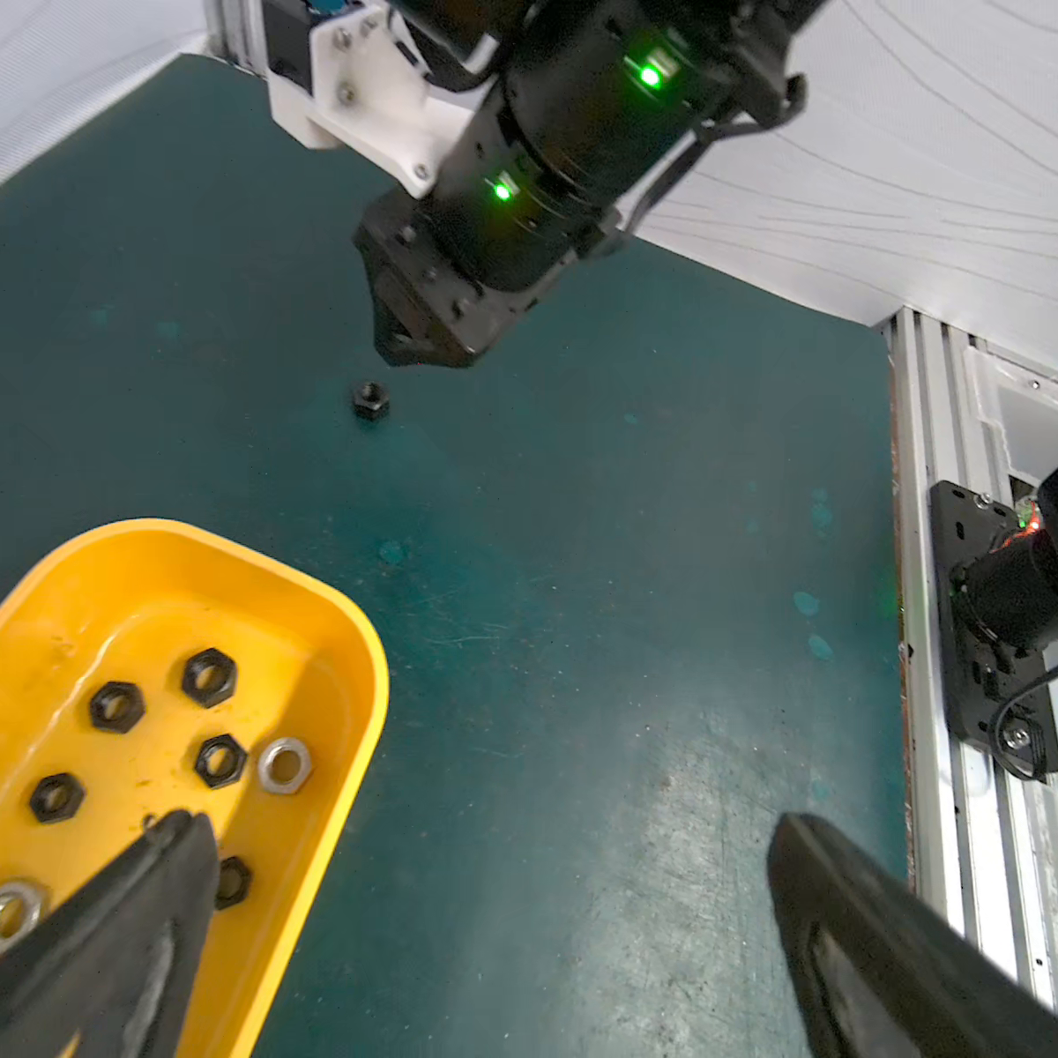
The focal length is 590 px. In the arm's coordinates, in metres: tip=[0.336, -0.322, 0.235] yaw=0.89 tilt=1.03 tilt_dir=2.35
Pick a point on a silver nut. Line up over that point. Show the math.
Silver nut: at (282, 765)
Where the gripper would land: (404, 881)
Offset right in the picture ~ -0.064 m
Offset up in the picture ~ 0.045 m
Picture right, in the arm's axes = (cos(yaw), sin(yaw)) = (cos(0.89), sin(0.89)) = (0.629, 0.777)
Picture up, in the arm's axes = (-sin(yaw), cos(yaw)) = (-0.777, 0.629)
Move = offset right * picture right + offset up * picture up = -0.064 * (0.629, 0.777) + 0.045 * (-0.777, 0.629) = (-0.075, -0.021) m
Target = tip + move = (0.336, -0.322) + (-0.075, -0.021) = (0.261, -0.343) m
Distance to move = sqrt((-0.075)**2 + (-0.021)**2) = 0.078 m
Lined up to begin with (within 0.02 m)? 0.078 >= 0.02, so no
